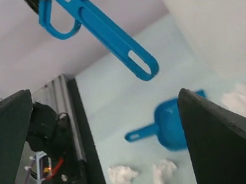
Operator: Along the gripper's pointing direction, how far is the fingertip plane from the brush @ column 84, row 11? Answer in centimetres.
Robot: 7.6 cm
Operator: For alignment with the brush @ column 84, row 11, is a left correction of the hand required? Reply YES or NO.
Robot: YES
